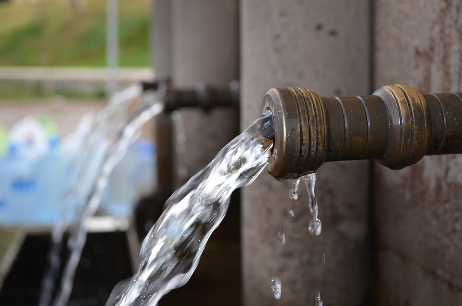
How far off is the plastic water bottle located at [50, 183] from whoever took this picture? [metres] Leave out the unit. 2.312
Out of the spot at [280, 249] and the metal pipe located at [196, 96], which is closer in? spot at [280, 249]
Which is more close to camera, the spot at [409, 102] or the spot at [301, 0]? spot at [409, 102]
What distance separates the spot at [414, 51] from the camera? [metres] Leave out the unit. 0.744
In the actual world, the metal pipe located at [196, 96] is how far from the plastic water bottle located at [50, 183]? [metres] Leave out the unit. 1.291
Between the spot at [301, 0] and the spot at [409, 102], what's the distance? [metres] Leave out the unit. 0.223
